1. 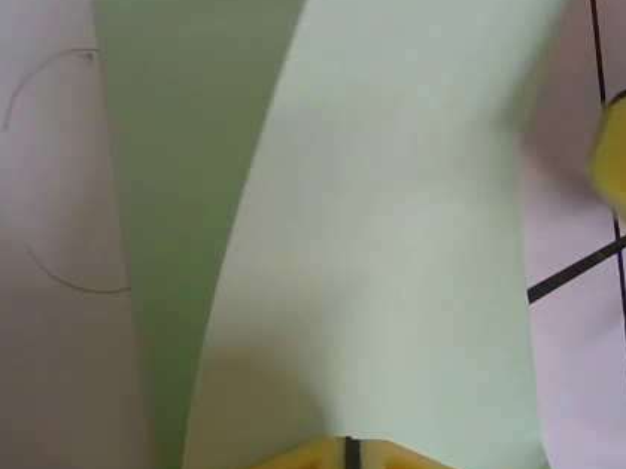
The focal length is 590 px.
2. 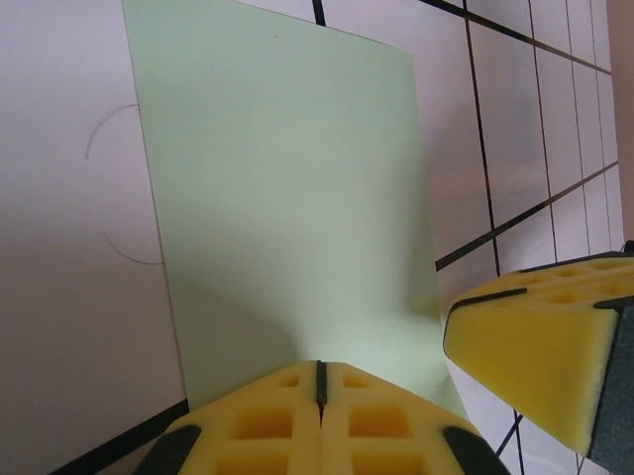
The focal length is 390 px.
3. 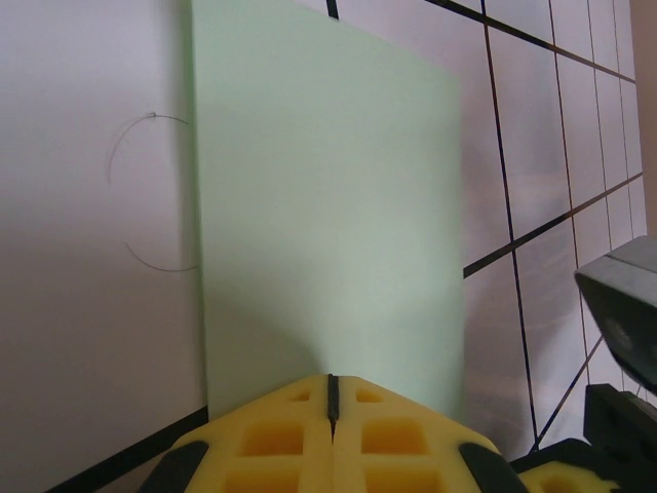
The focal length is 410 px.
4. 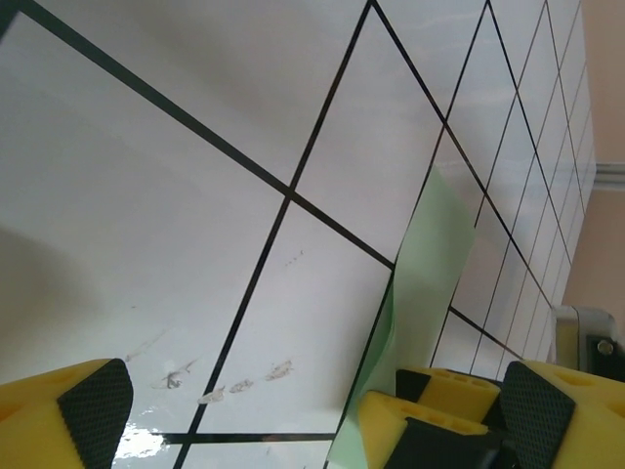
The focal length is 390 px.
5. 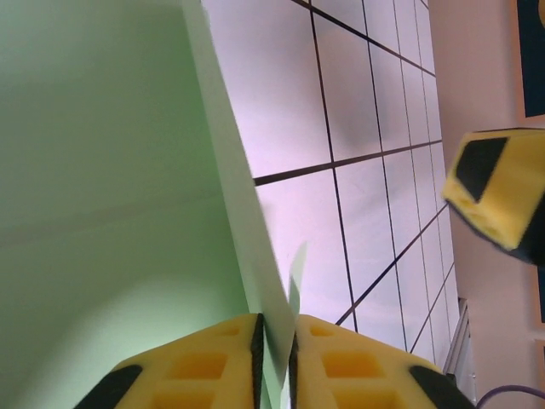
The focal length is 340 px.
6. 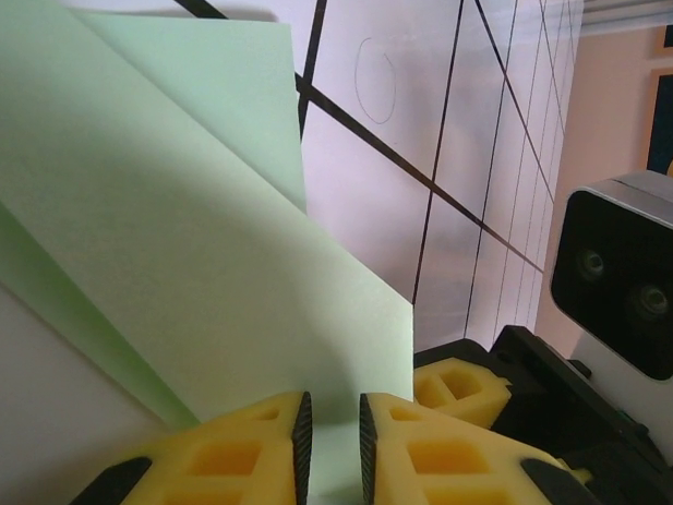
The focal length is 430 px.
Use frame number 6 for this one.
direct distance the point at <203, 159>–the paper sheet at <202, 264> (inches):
0.8
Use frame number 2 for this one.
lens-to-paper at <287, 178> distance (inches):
3.5
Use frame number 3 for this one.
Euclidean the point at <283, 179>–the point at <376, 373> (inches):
2.2
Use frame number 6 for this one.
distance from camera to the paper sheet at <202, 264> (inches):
3.1
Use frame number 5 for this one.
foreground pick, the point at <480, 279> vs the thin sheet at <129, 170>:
thin sheet at <129, 170>
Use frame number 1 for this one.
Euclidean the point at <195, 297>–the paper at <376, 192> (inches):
1.4
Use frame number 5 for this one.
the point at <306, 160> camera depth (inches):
7.7
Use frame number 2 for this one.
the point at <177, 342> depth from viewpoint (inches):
2.7
